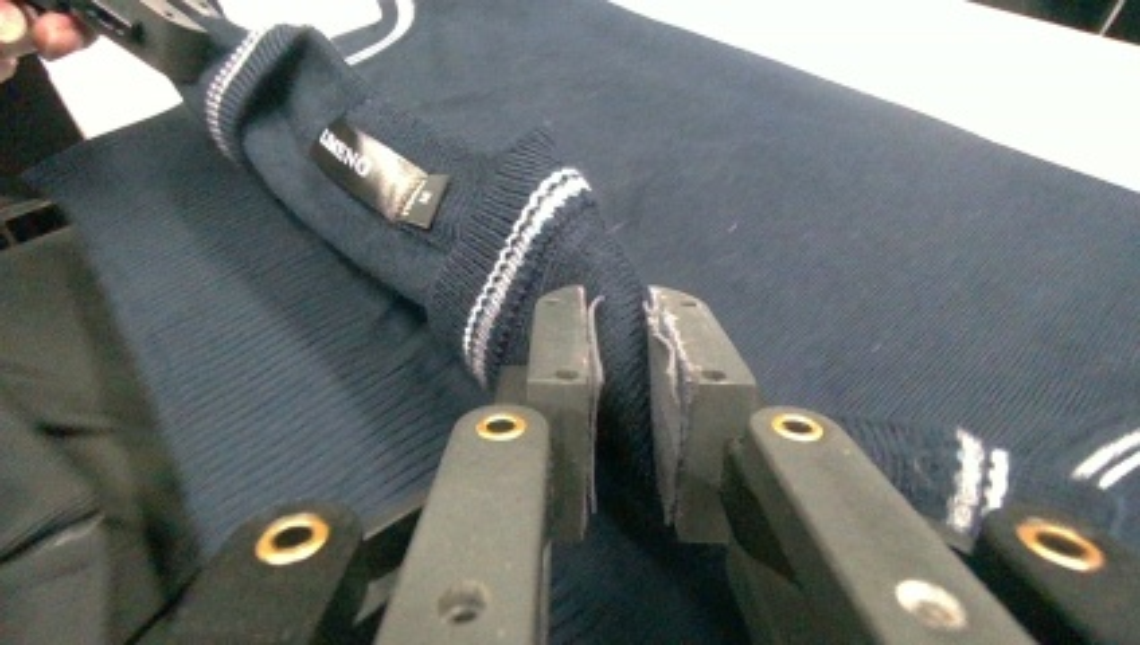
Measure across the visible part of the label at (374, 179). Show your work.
True size ≈ 1.8 cm
Edge pixels: (363, 201), (392, 149)
Apparent size = √((392 - 363)² + (201 - 149)²) = 60 px
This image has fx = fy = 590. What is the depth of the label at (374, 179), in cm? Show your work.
Distance from the camera = focal length × true size / apparent size = 590 × 1.8 / 60 = 17.7 cm
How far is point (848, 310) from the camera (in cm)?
20.2
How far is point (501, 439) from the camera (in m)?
0.069
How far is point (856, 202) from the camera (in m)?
0.242
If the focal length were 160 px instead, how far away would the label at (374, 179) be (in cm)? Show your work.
Distance from the camera = focal length × true size / apparent size = 160 × 1.8 / 60 = 4.8 cm
